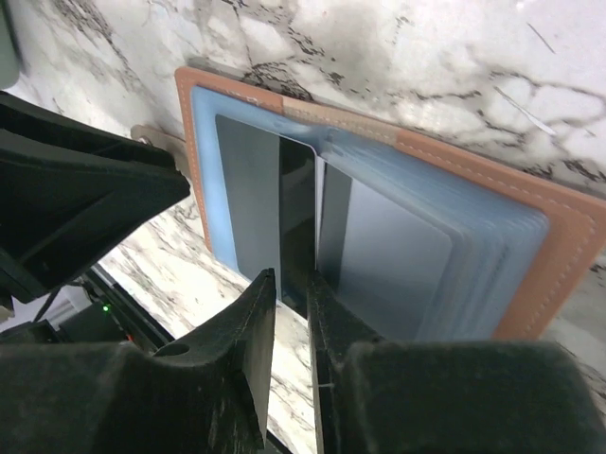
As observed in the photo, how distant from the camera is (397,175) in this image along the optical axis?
10.4 cm

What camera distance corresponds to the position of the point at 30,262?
15.1cm

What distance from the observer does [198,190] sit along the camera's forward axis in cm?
19.4

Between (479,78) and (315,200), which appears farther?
(315,200)

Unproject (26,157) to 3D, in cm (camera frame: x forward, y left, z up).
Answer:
(12.9, 9.9, 2.5)

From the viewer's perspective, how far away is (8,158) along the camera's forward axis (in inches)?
4.95

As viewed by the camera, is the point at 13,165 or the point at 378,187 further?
the point at 13,165

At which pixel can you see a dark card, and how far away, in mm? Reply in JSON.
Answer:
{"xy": [296, 213], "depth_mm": 140}

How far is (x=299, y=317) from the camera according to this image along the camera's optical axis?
0.202 meters

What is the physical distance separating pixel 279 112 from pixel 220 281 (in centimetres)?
14.4

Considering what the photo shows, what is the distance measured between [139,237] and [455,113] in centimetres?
27.7

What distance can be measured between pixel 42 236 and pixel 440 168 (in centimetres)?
15.2

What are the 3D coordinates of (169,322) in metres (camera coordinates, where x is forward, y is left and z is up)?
(0.372, 0.138, -0.093)

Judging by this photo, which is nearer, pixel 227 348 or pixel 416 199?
pixel 227 348

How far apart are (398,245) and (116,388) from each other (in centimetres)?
8.6

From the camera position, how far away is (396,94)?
0.107 meters

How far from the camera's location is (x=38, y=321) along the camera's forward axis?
0.428m

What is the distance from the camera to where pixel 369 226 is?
11.3 centimetres
